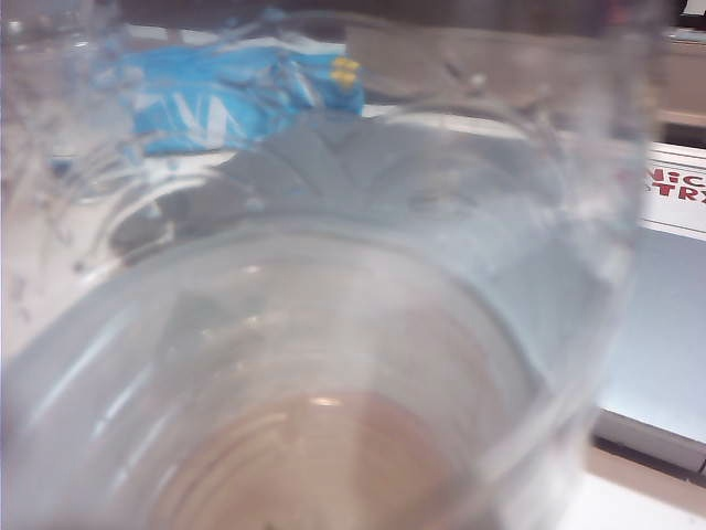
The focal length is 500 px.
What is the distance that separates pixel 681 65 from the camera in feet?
1.454

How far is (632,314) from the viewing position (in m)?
0.216

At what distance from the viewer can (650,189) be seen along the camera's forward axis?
302mm

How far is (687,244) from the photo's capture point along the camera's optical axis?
255mm

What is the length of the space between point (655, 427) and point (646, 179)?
19.4 cm

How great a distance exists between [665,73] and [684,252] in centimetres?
28.4

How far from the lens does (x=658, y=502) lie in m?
0.171

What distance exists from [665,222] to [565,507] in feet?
0.570

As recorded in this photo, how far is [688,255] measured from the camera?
0.248 metres

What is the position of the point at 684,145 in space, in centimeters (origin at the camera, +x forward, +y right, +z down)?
(41.0, 26.5, -9.6)

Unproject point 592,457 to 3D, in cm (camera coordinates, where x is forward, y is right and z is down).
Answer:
(18.6, 8.6, 7.2)

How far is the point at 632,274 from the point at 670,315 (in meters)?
0.030

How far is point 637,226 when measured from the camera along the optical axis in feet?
0.886

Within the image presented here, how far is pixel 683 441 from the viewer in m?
0.168

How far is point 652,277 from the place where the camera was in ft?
0.770

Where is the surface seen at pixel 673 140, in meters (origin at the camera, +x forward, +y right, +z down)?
(0.418, 0.260, -0.102)
